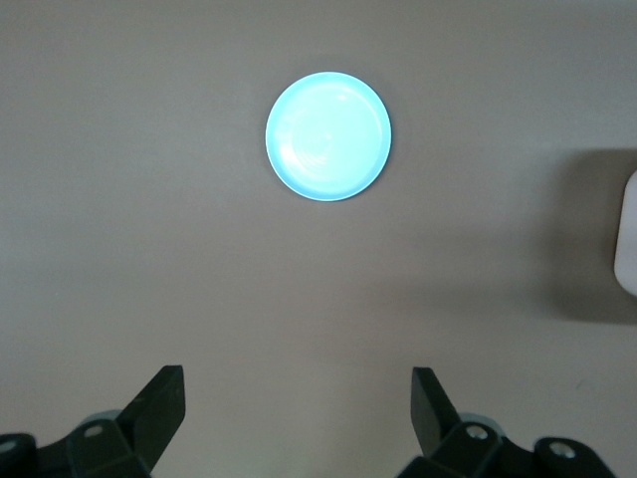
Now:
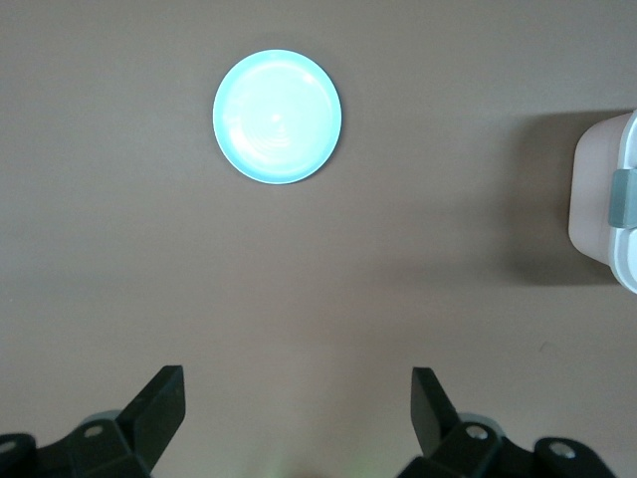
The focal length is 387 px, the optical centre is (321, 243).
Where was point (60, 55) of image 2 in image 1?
[128, 66]
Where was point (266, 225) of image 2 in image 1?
[307, 240]
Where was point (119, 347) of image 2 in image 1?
[154, 347]
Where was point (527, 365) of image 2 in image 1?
[561, 402]
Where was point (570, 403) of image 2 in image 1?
[607, 448]
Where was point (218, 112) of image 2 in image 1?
[271, 127]
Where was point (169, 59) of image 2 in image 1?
[229, 75]
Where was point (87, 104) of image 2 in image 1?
[147, 112]
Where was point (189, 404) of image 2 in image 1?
[216, 411]
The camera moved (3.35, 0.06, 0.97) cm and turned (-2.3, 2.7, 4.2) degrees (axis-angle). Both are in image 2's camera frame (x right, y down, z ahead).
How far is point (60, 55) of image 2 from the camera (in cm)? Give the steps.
Match in image 1: (128, 66)
Lens distortion: small
Without the rotation = (128, 66) rotated by (2.3, -2.7, -4.2) degrees = (87, 58)
Parallax in x = 87 - 60 = 27 px
Pixels from centre = 87 - 321 = -234 px
Depth = (focal length · move right - pixels from centre · move ahead) / parallax = (387 · 3.35 - (-234) · 0.97) / 27 = (1296.45 - (-226.98)) / 27 = 1523.43 / 27 = 56.4 cm
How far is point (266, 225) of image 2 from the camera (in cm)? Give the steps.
Match in image 1: (307, 240)
Lens distortion: small
Without the rotation = (307, 240) rotated by (2.3, -2.7, -4.2) degrees = (288, 226)
Parallax in x = 288 - 266 = 22 px
Pixels from centre = 288 - 321 = -33 px
Depth = (focal length · move right - pixels from centre · move ahead) / parallax = (387 · 3.35 - (-33) · 0.97) / 22 = (1296.45 - (-32.01)) / 22 = 1328.46 / 22 = 60.4 cm
